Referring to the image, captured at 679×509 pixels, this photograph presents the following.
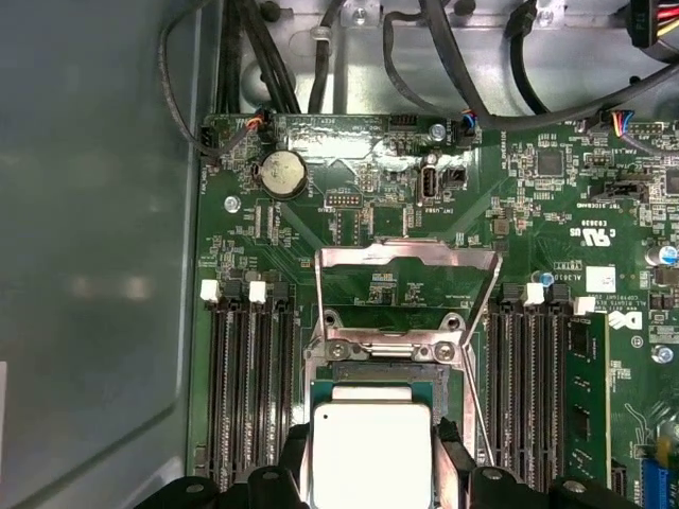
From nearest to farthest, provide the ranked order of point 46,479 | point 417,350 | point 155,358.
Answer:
1. point 46,479
2. point 155,358
3. point 417,350

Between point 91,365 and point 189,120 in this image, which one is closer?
point 91,365

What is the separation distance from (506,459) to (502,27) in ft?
0.683

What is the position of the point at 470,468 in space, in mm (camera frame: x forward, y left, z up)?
(116, -37, -58)

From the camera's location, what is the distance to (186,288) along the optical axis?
0.615ft

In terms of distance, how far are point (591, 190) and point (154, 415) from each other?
0.691 feet

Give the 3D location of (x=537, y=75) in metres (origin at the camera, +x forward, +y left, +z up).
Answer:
(0.208, -0.099, 0.092)

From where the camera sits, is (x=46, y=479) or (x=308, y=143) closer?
(x=46, y=479)

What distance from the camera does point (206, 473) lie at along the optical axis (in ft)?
0.607

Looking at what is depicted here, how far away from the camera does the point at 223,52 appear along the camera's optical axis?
0.706 feet

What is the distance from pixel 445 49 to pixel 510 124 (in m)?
0.060

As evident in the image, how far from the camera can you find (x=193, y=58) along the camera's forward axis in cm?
19.1

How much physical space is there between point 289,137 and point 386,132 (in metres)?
0.046

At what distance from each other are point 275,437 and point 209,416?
0.031 meters

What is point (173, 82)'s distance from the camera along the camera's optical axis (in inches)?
6.83

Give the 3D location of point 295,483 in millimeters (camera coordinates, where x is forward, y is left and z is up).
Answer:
(113, 12, -60)

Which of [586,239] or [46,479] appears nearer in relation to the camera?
[46,479]

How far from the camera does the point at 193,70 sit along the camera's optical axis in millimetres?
192

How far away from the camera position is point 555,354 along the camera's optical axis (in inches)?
7.16

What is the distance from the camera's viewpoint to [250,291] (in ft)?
0.575

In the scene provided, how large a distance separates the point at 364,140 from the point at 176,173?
0.085 m

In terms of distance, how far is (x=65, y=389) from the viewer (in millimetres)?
111

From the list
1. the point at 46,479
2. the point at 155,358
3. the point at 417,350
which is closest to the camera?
the point at 46,479
